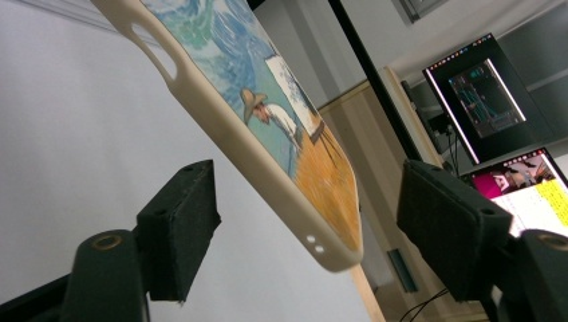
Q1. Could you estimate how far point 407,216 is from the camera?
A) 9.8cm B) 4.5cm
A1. A

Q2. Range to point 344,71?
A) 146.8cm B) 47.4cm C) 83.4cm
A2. A

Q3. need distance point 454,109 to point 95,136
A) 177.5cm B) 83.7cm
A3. A

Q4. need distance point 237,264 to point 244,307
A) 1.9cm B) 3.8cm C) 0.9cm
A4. B

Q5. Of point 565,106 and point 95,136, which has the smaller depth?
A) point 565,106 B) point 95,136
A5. B

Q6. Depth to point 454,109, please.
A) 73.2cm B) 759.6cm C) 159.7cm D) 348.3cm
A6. C

